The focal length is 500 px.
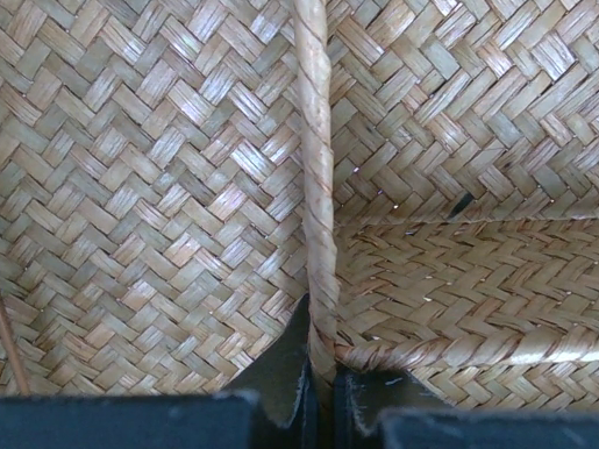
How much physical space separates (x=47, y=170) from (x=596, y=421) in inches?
5.60

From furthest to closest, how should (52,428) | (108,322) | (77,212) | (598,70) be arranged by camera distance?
(108,322) > (77,212) > (598,70) > (52,428)

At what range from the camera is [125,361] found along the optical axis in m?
0.17

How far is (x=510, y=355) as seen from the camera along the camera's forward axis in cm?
9.0

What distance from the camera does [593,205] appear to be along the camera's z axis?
0.447 feet

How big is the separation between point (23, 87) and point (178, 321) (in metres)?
0.08

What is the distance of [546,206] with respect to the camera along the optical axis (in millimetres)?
137

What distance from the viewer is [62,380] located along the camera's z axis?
174mm

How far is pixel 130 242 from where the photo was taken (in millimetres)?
154

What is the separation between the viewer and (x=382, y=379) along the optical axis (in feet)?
0.29

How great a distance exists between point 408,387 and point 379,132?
0.243 feet

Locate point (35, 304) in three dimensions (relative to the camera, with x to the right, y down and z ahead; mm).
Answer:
(-84, 25, 163)

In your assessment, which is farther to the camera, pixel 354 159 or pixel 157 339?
pixel 157 339

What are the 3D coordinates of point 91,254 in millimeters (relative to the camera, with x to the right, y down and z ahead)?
(-63, 9, 156)

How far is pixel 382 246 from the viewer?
13.0 cm

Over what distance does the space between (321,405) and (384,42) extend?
0.09 metres

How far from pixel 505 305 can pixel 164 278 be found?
0.10 metres

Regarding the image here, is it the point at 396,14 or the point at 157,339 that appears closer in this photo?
the point at 396,14

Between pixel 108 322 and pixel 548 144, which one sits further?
pixel 108 322

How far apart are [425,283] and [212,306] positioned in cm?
7.7

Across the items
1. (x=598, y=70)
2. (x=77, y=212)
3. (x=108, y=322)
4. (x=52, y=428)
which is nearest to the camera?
(x=52, y=428)

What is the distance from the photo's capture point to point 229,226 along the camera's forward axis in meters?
0.15

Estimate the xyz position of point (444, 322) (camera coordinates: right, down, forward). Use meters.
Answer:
(0.029, 0.020, 0.100)
